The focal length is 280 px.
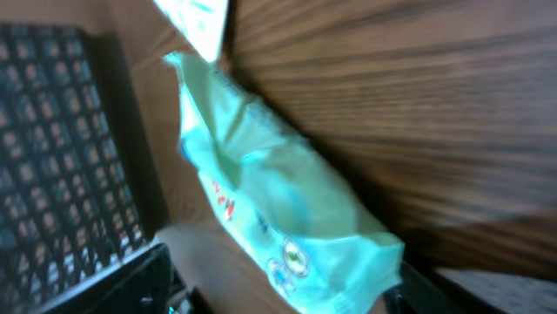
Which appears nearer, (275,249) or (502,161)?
(502,161)

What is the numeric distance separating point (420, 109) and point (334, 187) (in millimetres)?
32

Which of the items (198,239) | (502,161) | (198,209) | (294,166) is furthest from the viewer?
(198,239)

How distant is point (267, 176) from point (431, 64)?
0.179 ft

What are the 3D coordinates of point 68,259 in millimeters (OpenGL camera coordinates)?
(-287, -143, -386)

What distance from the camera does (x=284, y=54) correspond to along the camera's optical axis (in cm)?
11.0

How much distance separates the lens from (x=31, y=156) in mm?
334

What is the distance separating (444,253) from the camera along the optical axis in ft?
0.26

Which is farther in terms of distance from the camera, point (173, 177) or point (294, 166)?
point (173, 177)

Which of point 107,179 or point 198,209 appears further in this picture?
point 107,179

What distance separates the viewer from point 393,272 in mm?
83

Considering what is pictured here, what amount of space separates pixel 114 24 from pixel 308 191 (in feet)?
1.22

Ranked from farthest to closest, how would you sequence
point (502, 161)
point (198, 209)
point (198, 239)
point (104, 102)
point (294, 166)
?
point (104, 102) → point (198, 239) → point (198, 209) → point (294, 166) → point (502, 161)

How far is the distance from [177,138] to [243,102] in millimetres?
171

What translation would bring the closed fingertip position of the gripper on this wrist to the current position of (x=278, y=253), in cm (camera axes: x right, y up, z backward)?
(0.1, 0.0, -0.7)

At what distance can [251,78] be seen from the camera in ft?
0.44

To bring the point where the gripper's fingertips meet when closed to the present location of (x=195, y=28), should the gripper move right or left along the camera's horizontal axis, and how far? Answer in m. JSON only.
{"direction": "left", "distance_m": 0.038}

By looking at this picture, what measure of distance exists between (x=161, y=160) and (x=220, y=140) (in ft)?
0.88

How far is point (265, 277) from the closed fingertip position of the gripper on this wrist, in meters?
0.11

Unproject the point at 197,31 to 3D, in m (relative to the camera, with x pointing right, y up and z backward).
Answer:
(-0.037, 0.059, -0.133)

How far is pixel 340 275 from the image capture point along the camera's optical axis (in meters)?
0.08

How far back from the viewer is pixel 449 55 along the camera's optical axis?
65mm

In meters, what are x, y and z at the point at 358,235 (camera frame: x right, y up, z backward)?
(0.022, -0.021, -0.075)

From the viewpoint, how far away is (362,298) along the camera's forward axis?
8.1cm

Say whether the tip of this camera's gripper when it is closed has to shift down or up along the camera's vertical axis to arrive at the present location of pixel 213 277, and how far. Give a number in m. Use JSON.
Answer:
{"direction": "down", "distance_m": 0.099}

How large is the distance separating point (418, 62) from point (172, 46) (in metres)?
0.18

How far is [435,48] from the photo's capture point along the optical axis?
6.7 centimetres
